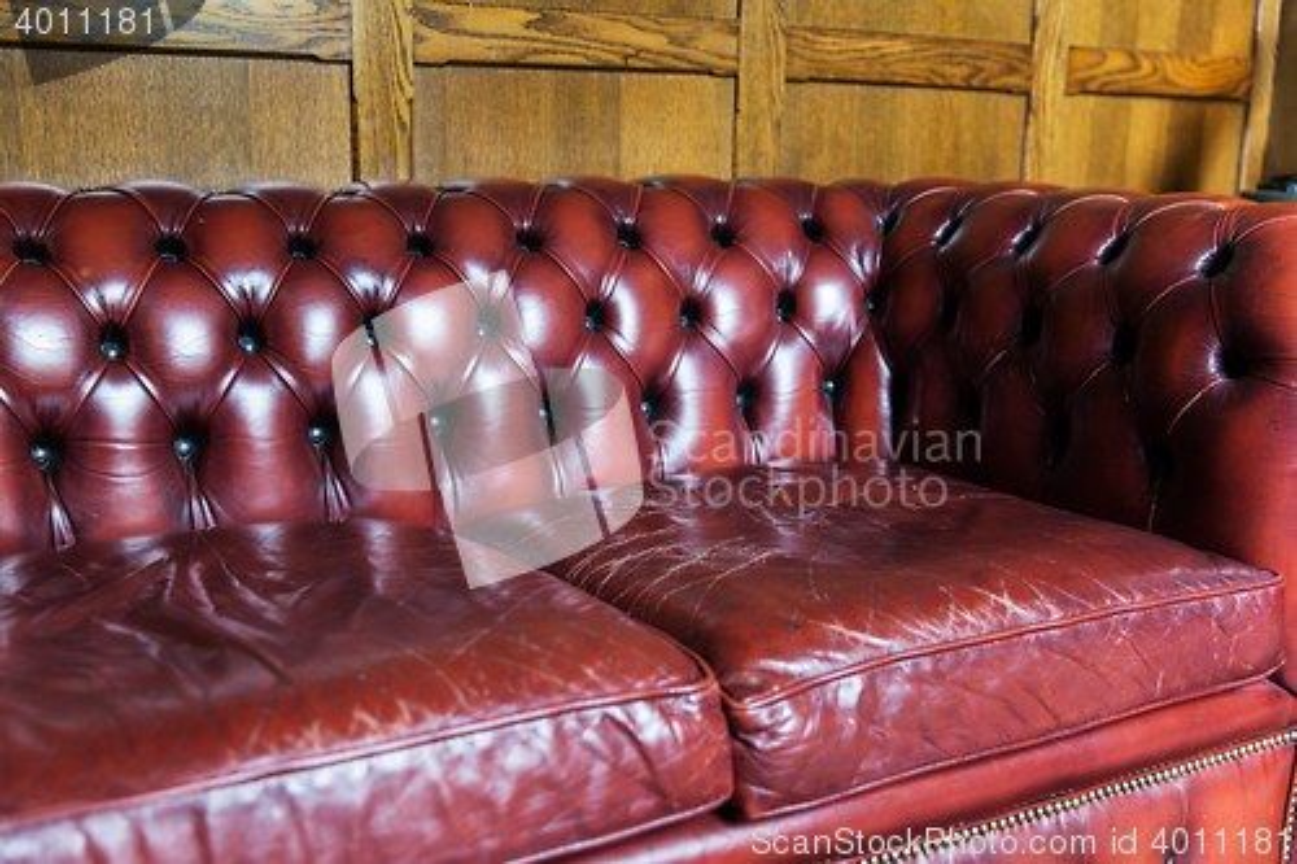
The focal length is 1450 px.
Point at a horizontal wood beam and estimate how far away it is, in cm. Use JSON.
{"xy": [909, 60], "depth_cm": 227.6}
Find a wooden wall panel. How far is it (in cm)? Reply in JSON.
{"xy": [569, 123], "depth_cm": 203.4}
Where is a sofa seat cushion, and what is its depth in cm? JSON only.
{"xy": [916, 618], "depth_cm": 121.6}
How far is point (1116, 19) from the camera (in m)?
2.48
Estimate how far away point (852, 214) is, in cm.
176.4
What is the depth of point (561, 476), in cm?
156.2
